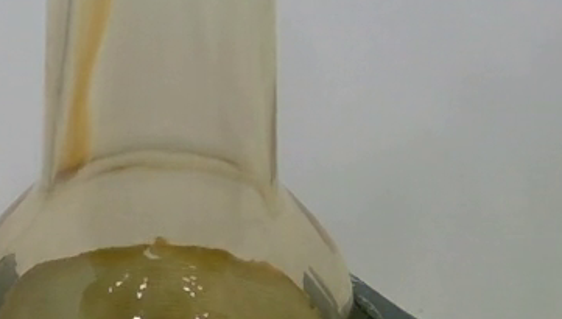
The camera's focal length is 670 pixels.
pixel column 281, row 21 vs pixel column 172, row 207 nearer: pixel column 172, row 207
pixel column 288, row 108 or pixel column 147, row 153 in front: pixel column 147, row 153
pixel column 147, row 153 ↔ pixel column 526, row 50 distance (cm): 27.4
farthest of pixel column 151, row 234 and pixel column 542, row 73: pixel column 542, row 73
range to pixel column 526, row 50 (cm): 32.4
